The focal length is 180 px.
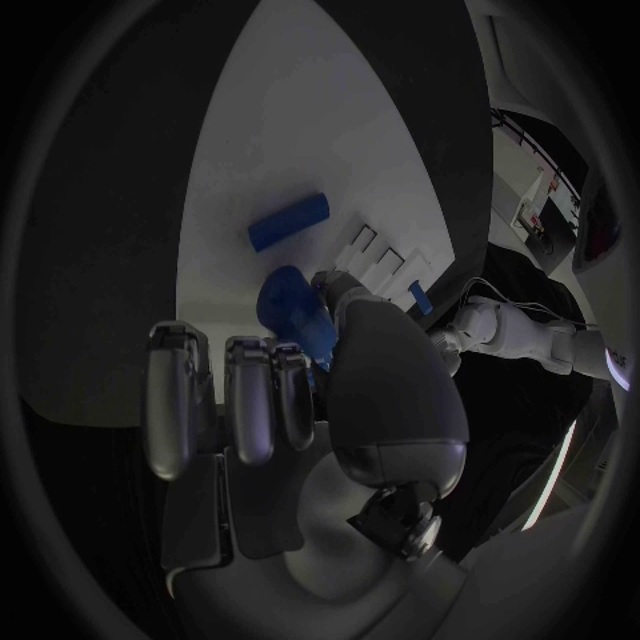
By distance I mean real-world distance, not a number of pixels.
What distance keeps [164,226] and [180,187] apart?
0.023 metres

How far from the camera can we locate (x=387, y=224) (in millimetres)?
152

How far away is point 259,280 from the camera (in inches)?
5.50

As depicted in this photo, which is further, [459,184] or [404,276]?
[404,276]

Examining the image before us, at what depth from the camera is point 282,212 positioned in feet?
0.335

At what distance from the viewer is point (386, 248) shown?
0.497ft

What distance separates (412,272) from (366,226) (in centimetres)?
13.8

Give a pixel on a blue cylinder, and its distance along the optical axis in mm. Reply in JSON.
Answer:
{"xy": [286, 223], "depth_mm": 102}

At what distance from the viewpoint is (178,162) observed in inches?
2.40

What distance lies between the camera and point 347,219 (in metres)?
0.132

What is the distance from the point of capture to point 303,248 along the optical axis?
13.7cm

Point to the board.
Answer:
[266,120]

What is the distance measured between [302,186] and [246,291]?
0.080 metres

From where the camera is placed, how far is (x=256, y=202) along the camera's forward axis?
96mm

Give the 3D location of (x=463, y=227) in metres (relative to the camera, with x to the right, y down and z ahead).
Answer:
(0.236, -0.119, 0.214)

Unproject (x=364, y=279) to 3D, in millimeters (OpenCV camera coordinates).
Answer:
(49, -32, 171)

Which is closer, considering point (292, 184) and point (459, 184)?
point (292, 184)

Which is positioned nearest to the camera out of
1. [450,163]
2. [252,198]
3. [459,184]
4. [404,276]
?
[252,198]

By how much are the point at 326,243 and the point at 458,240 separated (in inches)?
10.16
